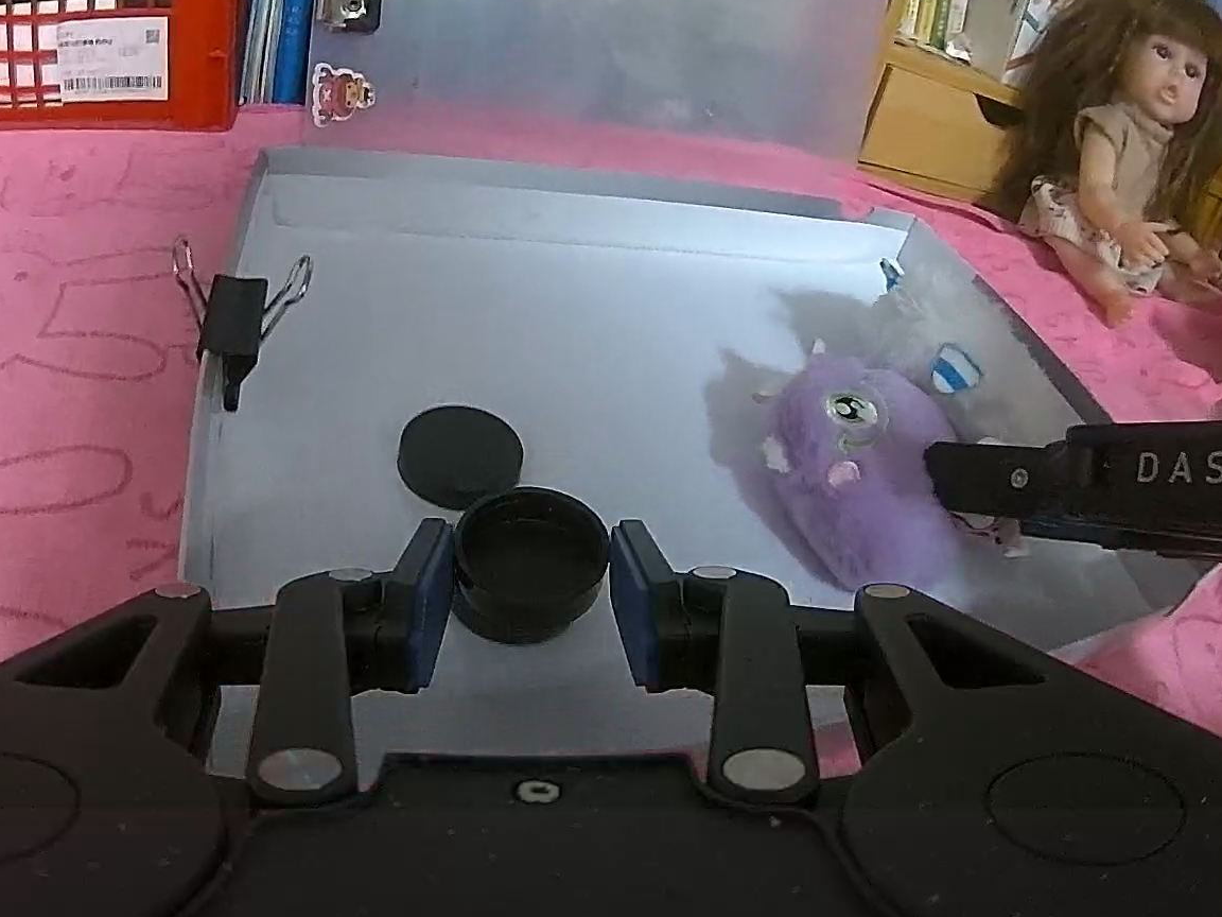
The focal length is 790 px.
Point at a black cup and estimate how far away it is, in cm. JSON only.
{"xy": [530, 561], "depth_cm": 16.6}
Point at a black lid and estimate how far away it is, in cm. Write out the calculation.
Location: (461, 452)
Endpoints: (397, 447), (521, 469)
Size in pixels = sqrt((521 - 397)^2 + (469 - 447)^2) = 126 px
Physical size ≈ 3.3 cm
Distance = focal length * physical size / size in pixels = 790 * 3.3 / 126 = 20.7 cm
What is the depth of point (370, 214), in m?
0.285
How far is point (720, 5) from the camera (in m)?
0.389
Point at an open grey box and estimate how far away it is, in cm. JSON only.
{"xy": [372, 326], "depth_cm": 24.4}
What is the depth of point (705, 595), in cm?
10.0
